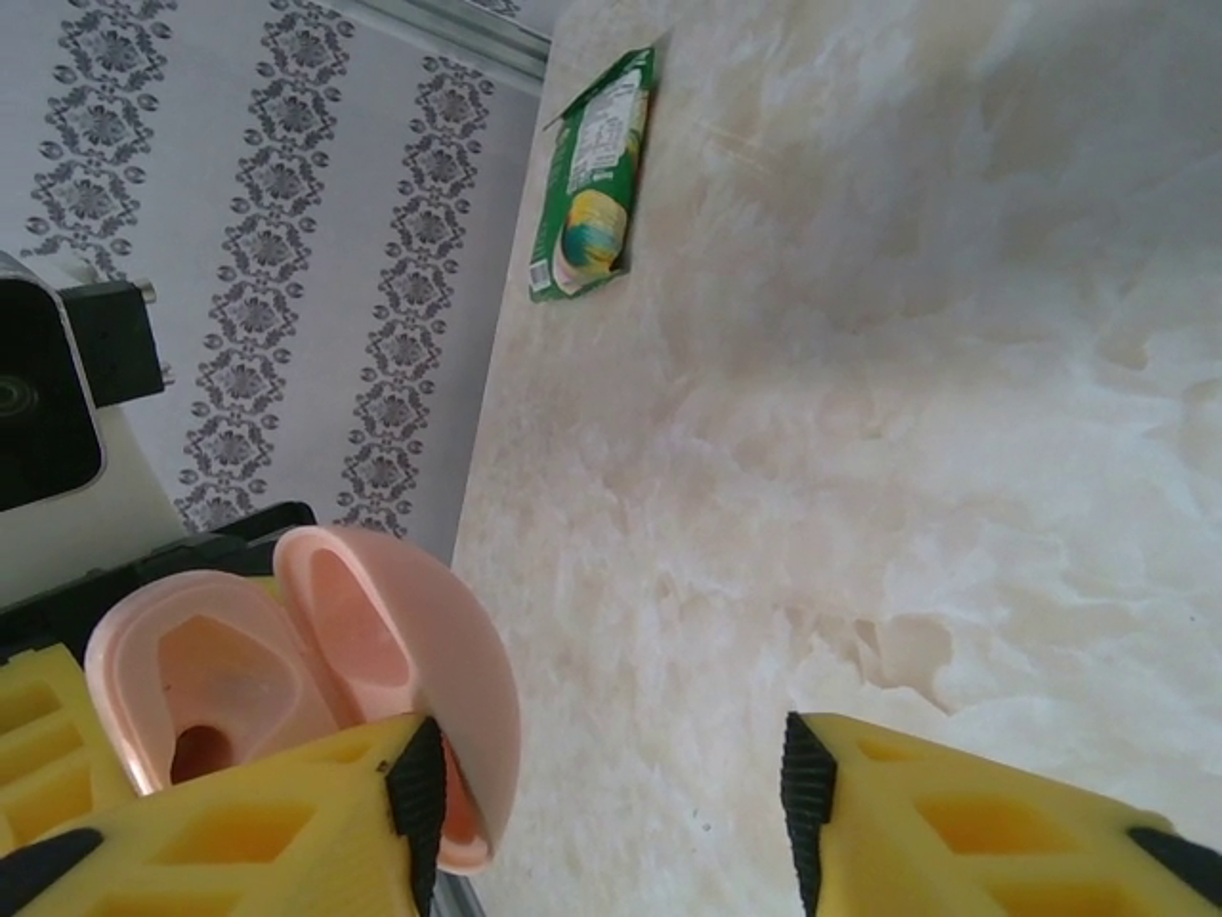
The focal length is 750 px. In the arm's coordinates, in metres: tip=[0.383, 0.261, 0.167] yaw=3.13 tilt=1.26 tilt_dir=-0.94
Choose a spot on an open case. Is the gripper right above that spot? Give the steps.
Open case: at (308, 660)
Spot straight below the gripper: (616, 750)
Offset right in the image: about -0.024 m
Offset up in the image: about 0.013 m
Image right, in the arm's axes = (cos(yaw), sin(yaw)) = (cos(3.13), sin(3.13)) = (-1.000, 0.012)
Image up, in the arm's axes = (-sin(yaw), cos(yaw)) = (-0.012, -1.000)
Move = offset right * image right + offset up * image up = -0.024 * (-1.000, 0.012) + 0.013 * (-0.012, -1.000) = (0.024, -0.013) m
Target = tip + move = (0.383, 0.261) + (0.024, -0.013) = (0.407, 0.248) m
Length of the move = sqrt(0.024^2 + (-0.013)^2) = 0.027 m
Lined up (within 0.02 m)? 0.027 >= 0.02, so no
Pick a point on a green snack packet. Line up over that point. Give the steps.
Green snack packet: at (596, 172)
Spot straight below the gripper: (616, 750)
Offset right in the image: about -0.234 m
Offset up in the image: about 0.361 m
Image right, in the arm's axes = (cos(yaw), sin(yaw)) = (cos(3.13), sin(3.13)) = (-1.000, 0.012)
Image up, in the arm's axes = (-sin(yaw), cos(yaw)) = (-0.012, -1.000)
Move = offset right * image right + offset up * image up = -0.234 * (-1.000, 0.012) + 0.361 * (-0.012, -1.000) = (0.230, -0.364) m
Target = tip + move = (0.383, 0.261) + (0.230, -0.364) = (0.613, -0.103) m
Length of the move = sqrt(0.230^2 + (-0.364)^2) = 0.431 m
Lined up before the move (within 0.02 m)? 0.431 >= 0.02, so no
